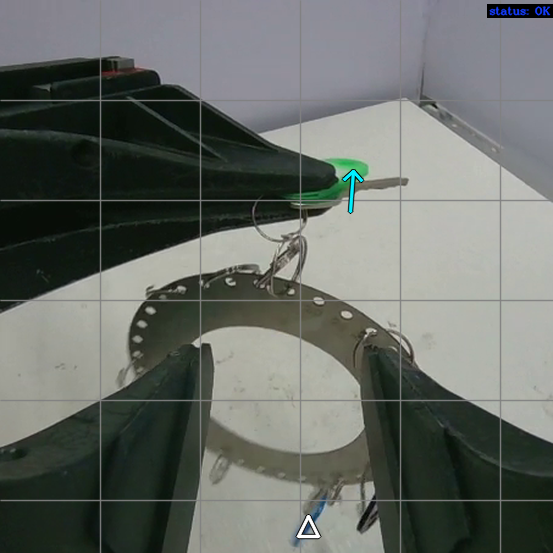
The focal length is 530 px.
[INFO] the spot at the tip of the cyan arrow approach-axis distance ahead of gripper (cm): 7.7
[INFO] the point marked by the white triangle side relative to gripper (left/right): right
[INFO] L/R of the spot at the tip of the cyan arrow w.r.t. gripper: right
